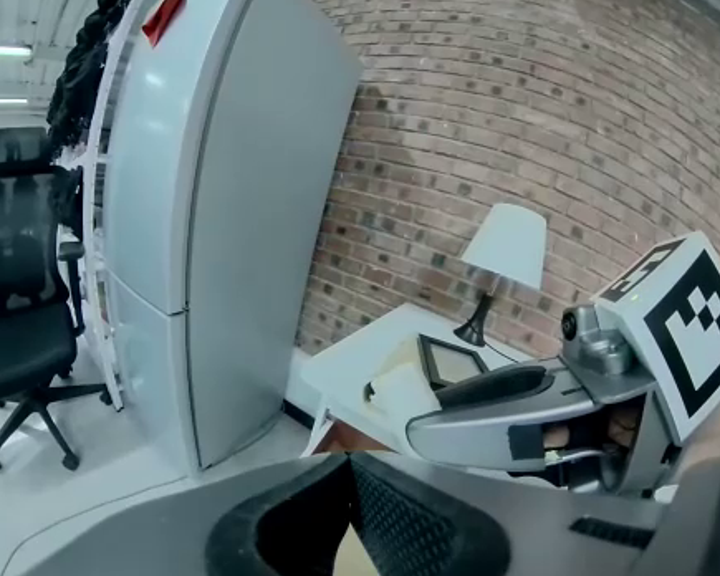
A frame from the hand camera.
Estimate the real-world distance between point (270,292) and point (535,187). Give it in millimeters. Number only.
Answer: 877
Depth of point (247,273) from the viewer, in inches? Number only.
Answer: 26
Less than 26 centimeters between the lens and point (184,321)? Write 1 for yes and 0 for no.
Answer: 0
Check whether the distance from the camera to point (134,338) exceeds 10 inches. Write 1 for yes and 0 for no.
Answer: 1
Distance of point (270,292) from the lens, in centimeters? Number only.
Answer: 77
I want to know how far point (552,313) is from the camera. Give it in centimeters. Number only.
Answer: 69
